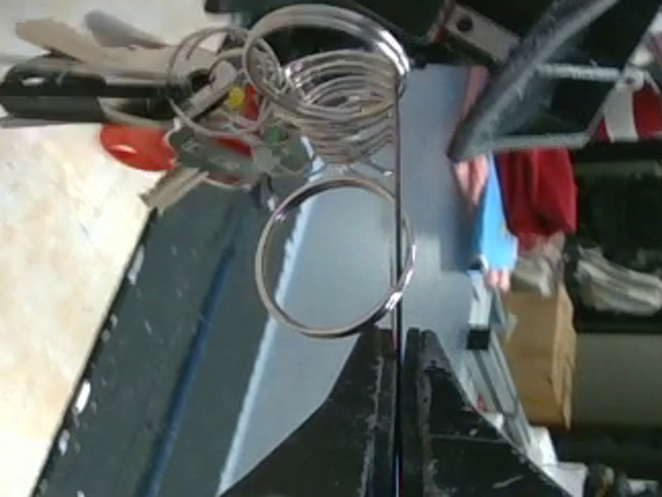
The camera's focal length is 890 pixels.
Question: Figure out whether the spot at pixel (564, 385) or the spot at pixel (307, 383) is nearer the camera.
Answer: The spot at pixel (307, 383).

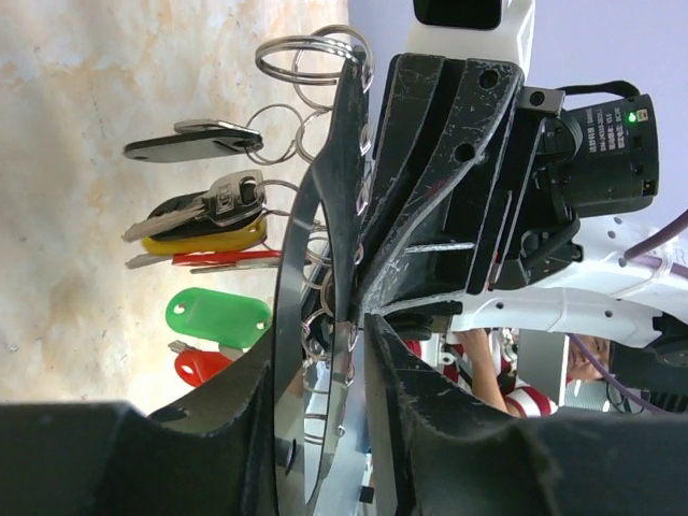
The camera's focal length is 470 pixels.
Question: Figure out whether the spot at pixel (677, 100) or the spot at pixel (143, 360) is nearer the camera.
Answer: The spot at pixel (143, 360).

